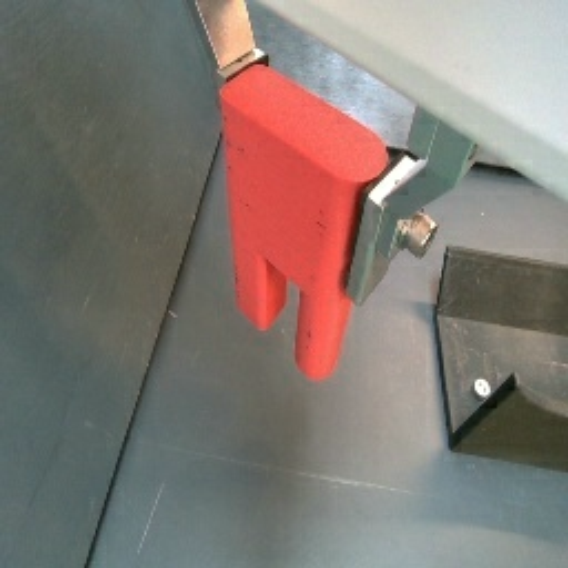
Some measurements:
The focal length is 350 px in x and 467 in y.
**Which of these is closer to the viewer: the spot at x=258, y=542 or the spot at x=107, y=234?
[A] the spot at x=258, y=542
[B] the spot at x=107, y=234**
A

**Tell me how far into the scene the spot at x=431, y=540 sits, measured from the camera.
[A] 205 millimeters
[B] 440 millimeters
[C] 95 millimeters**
A

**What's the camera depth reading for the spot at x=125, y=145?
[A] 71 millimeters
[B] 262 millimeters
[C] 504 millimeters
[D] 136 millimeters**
B

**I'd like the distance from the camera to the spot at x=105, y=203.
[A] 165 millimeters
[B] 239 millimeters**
B

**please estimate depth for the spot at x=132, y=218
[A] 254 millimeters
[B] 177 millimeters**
A

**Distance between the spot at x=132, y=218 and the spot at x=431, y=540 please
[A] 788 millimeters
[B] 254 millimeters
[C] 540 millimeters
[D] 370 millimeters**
B

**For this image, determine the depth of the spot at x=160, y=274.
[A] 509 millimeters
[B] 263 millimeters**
B

